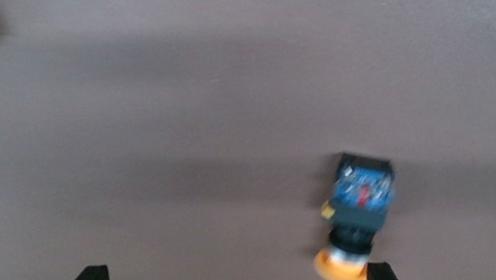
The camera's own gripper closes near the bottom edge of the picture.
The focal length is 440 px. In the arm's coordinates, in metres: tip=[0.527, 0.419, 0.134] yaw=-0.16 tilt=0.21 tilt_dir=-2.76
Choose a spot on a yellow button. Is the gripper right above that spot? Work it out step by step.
Yellow button: at (354, 218)
Spot straight below the gripper: (287, 155)
Gap right in the picture ~ 0.045 m
Gap up in the picture ~ -0.029 m
Picture right, in the arm's axes = (cos(yaw), sin(yaw)) = (cos(-0.16), sin(-0.16)) = (0.987, -0.159)
Picture up, in the arm's axes = (-sin(yaw), cos(yaw)) = (0.159, 0.987)
Move = gap right * picture right + gap up * picture up = 0.045 * (0.987, -0.159) + (-0.029) * (0.159, 0.987) = (0.040, -0.036) m
New position = tip + move = (0.527, 0.419) + (0.040, -0.036) = (0.567, 0.383) m
Length of the move = sqrt(0.040**2 + (-0.036)**2) = 0.054 m
Lined up (within 0.02 m)? 0.054 >= 0.02, so no
